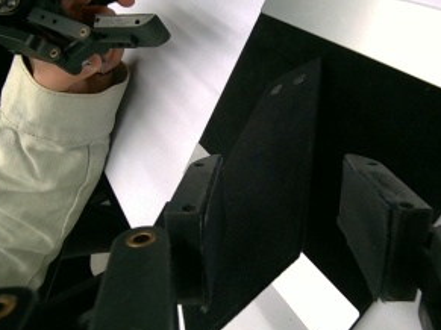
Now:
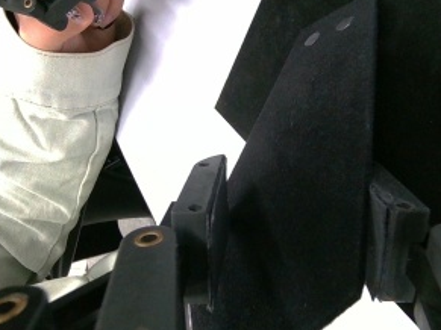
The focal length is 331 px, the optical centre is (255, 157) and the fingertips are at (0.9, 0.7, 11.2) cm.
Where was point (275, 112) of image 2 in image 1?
[247, 143]
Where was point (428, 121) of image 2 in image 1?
[359, 150]
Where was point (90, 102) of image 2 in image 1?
[86, 136]
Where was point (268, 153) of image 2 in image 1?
[241, 172]
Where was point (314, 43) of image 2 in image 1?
[278, 92]
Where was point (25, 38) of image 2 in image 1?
[38, 80]
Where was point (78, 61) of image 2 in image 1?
[81, 100]
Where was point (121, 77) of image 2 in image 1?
[115, 116]
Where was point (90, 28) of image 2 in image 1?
[95, 73]
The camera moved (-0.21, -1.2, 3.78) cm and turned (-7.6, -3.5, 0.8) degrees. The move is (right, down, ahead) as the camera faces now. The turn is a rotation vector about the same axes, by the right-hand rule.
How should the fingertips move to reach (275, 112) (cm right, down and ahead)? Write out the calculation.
In image 1: (247, 143)
Lens distortion: small
Without the rotation = (247, 143) rotated by (7.6, 3.5, -0.8) degrees = (267, 98)
Disparity in y = 98 - 112 = -14 px
Pixels from centre = 98 - 157 = -59 px
Depth = (focal length * move down - pixels from centre * move ahead) / disparity = (331 * (-1.2) - (-59) * 3.78) / (-14) = (-397.2 - (-223.02)) / (-14) = -174.18 / (-14) = 12.4 cm
Right of the camera = (x - centre x) * depth / focal length = (275 - 255) * 12.4 / 331 = 0.7 cm
Down from the camera = (y - centre y) * depth / focal length = (112 - 157) * 12.4 / 331 = -1.7 cm
Offset = (right, down, depth) - fingertips = (0.7, -1.7, 12.4) - (0.9, 0.7, 11.2) = (-0.2, -2.4, 1.2) cm
Between the fingers? no
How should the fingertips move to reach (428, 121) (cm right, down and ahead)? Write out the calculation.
In image 1: (359, 150)
Lens distortion: small
Without the rotation = (359, 150) rotated by (7.6, 3.5, -0.8) degrees = (383, 103)
Disparity in x = 383 - 428 = -45 px
Pixels from centre = 383 - 255 = 128 px
Depth = (focal length * move right - pixels from centre * move ahead) / disparity = (331 * (-0.21) - 128 * 3.78) / (-45) = (-69.51 - 483.84) / (-45) = -553.35 / (-45) = 12.3 cm
Right of the camera = (x - centre x) * depth / focal length = (428 - 255) * 12.3 / 331 = 6.4 cm
Down from the camera = (y - centre y) * depth / focal length = (121 - 157) * 12.3 / 331 = -1.3 cm
Offset = (right, down, depth) - fingertips = (6.4, -1.3, 12.3) - (0.9, 0.7, 11.2) = (5.5, -2.0, 1.1) cm
Between the fingers? no
